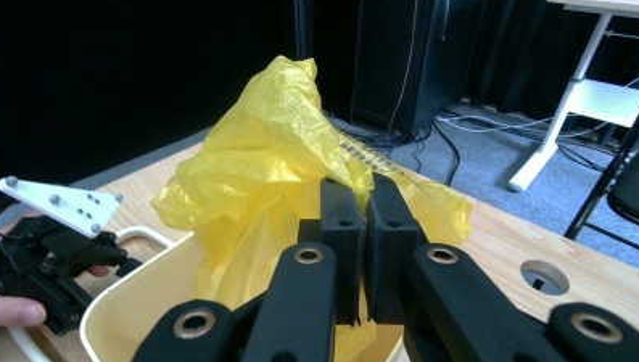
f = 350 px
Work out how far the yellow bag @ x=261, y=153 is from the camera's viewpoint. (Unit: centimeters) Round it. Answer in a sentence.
Judging by eye, the yellow bag @ x=261, y=153 is 14 cm from the camera.
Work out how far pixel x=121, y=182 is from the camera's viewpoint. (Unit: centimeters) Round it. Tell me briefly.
Judging by eye, pixel x=121, y=182 is 54 cm from the camera.
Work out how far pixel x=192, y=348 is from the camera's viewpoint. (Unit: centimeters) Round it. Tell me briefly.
Judging by eye, pixel x=192, y=348 is 5 cm from the camera.
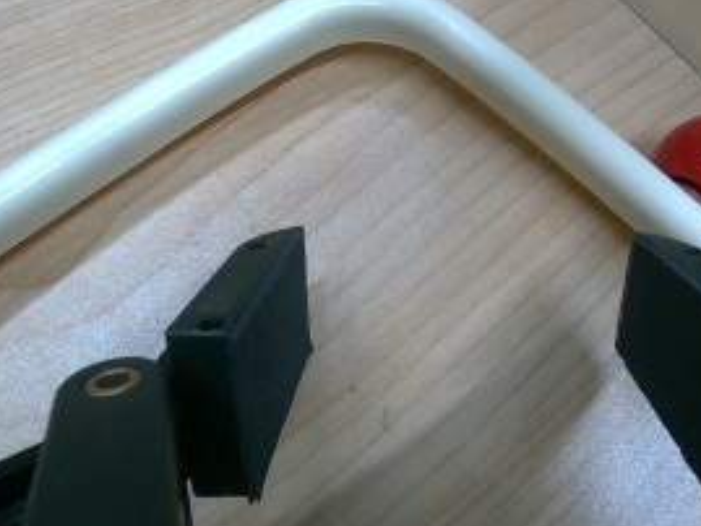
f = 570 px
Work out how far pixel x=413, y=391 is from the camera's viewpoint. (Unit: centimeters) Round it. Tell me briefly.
Judging by eye, pixel x=413, y=391 is 10 cm from the camera.
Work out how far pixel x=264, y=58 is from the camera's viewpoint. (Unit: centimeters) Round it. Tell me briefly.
Judging by eye, pixel x=264, y=58 is 11 cm from the camera.
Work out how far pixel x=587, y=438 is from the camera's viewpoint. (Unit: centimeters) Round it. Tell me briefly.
Judging by eye, pixel x=587, y=438 is 10 cm from the camera.
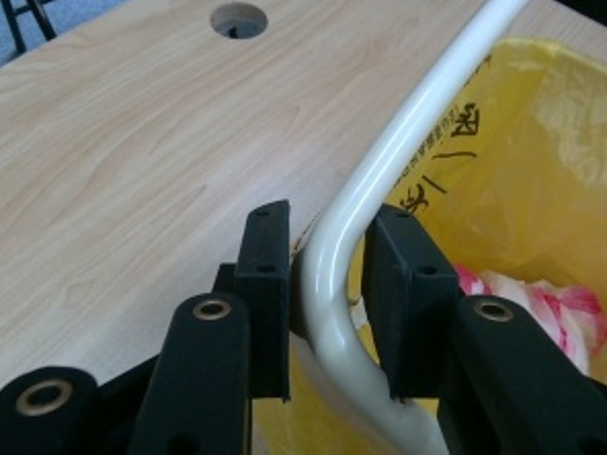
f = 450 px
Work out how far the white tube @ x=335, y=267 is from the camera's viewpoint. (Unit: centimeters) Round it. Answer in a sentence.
Judging by eye, the white tube @ x=335, y=267 is 9 cm from the camera.
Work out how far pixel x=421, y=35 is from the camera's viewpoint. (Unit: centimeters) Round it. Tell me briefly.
Judging by eye, pixel x=421, y=35 is 39 cm from the camera.
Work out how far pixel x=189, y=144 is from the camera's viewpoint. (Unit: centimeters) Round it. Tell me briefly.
Judging by eye, pixel x=189, y=144 is 31 cm from the camera.
